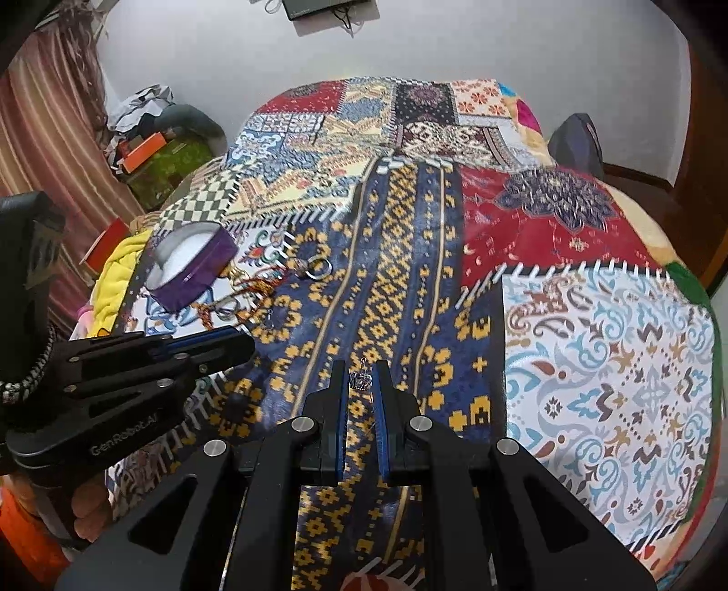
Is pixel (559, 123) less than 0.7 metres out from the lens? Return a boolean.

False

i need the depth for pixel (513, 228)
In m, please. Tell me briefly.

It's 0.162 metres away.

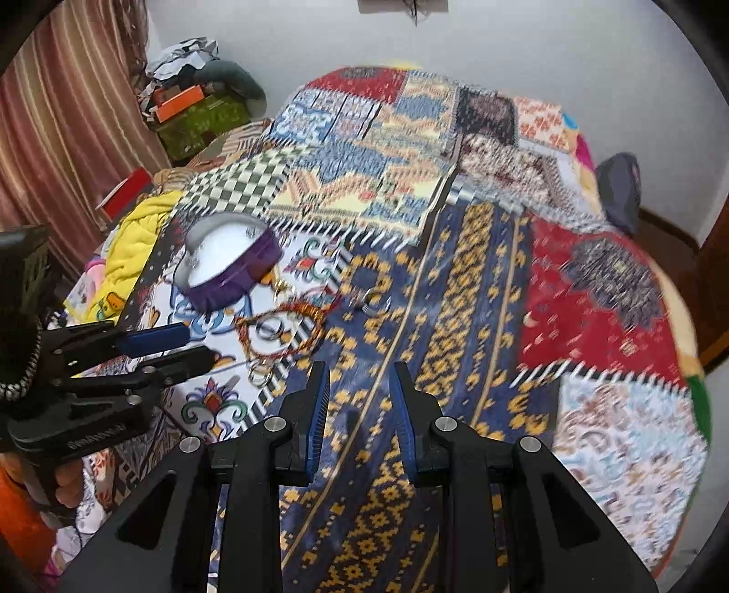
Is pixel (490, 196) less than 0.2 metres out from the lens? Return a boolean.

False

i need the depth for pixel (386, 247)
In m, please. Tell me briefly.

It's 0.224 metres away.

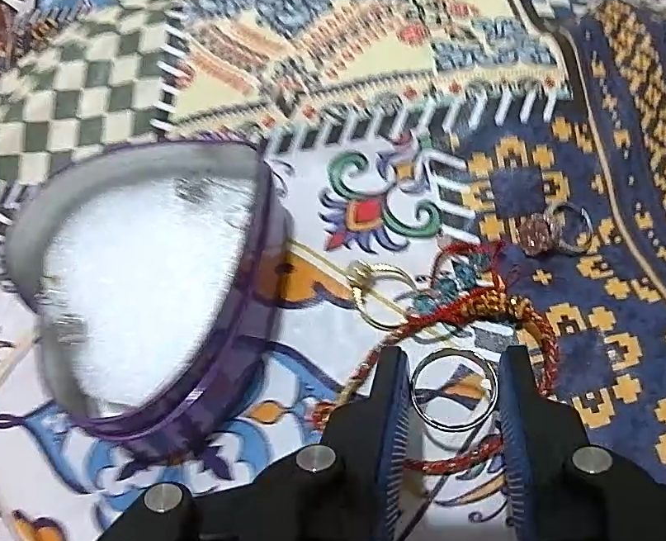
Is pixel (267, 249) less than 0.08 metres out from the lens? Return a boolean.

False

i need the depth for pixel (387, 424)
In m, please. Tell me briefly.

It's 0.093 metres away.

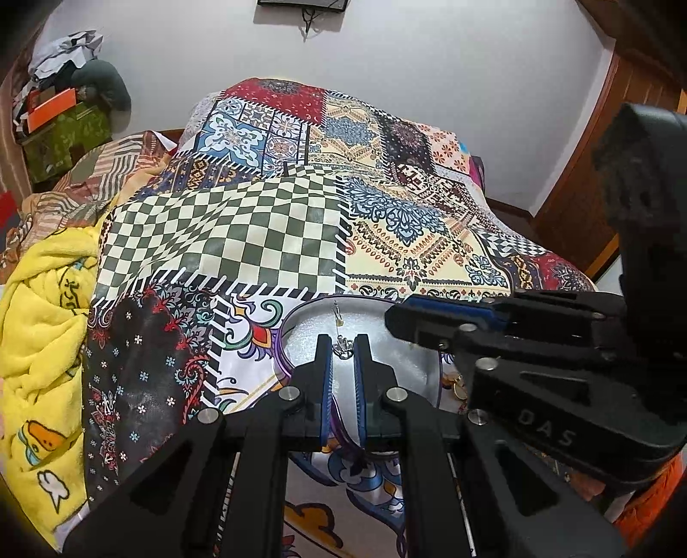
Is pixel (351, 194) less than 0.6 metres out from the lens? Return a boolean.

True

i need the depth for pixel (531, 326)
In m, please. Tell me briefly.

It's 0.106 metres away.

